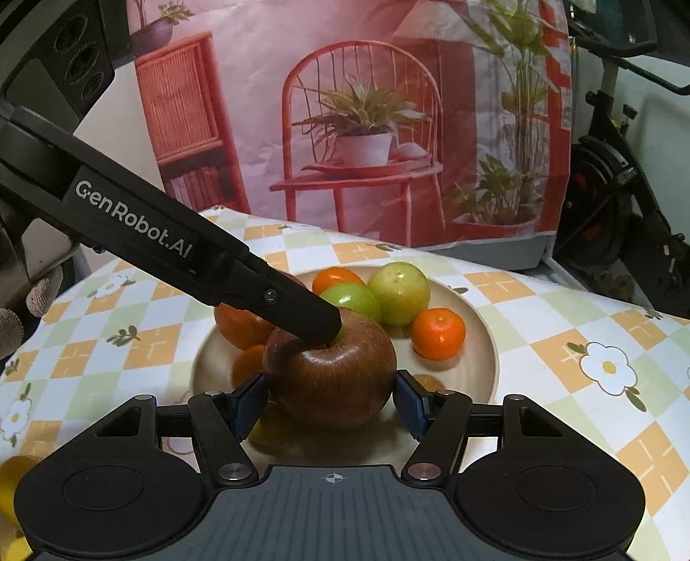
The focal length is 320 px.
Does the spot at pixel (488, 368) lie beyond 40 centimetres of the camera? No.
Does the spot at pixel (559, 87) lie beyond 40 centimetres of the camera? Yes.
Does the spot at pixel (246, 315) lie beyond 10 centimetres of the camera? Yes.
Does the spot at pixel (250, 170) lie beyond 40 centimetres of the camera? Yes.
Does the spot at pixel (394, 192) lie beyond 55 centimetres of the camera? Yes.
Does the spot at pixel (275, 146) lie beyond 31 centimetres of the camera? Yes.
